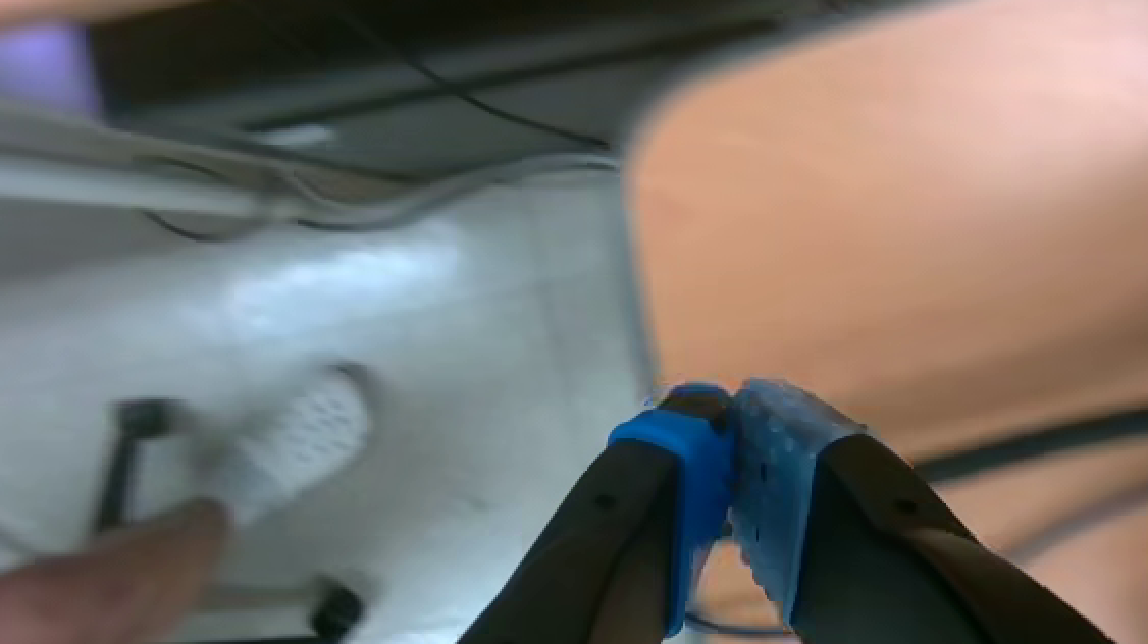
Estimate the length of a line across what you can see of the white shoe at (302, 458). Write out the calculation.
Actual span ≈ 11.6 cm
Edge pixels: (269, 416), (320, 482)
Apparent span = √((320 - 269)² + (482 - 416)²) = 83 px
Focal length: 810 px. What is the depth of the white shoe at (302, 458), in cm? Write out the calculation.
Distance = focal length · actual span / apparent span = 810 · 11.6 / 83 = 113.2 cm
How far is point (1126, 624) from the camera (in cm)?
34.6
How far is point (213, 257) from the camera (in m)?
1.137
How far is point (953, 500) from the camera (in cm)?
33.8
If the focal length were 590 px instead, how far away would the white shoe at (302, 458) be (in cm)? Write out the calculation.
Distance = focal length · actual span / apparent span = 590 · 11.6 / 83 = 82.5 cm
